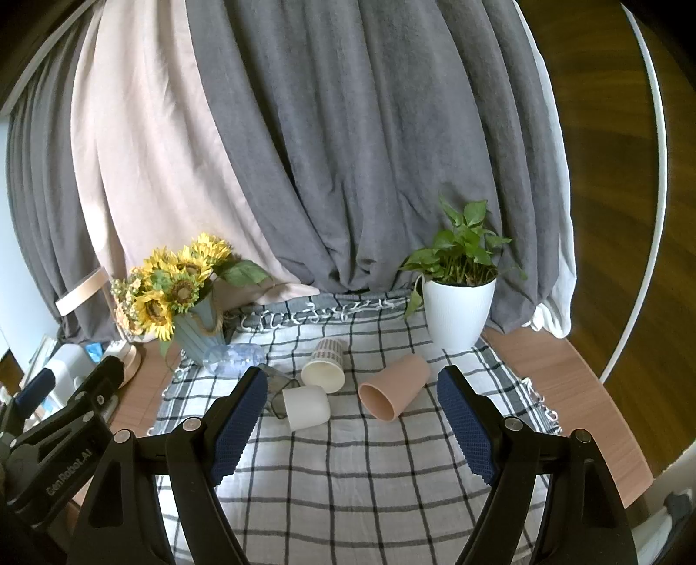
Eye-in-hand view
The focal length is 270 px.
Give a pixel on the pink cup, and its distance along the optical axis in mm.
column 393, row 387, 365 mm
